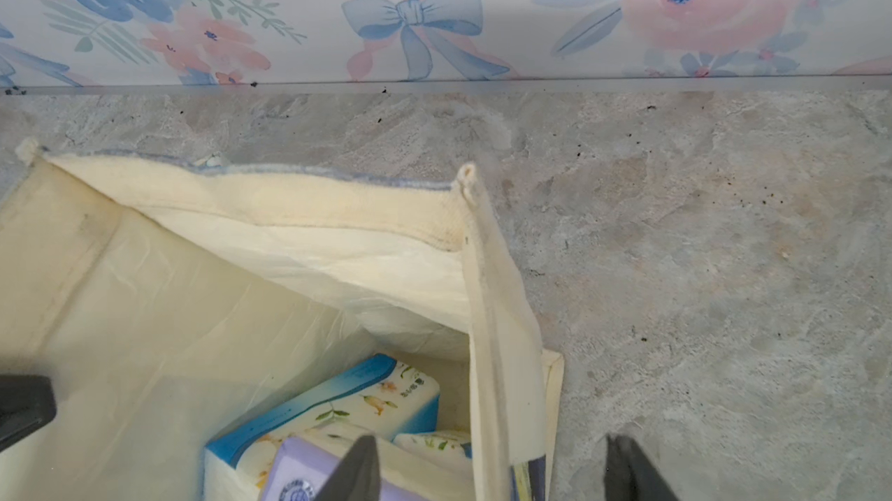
Along the gripper's pointing direction, the bag at column 189, row 291 lies ahead of the fingertips by 101 mm.
Relative to my fingers, the bag at column 189, row 291 is on my left.
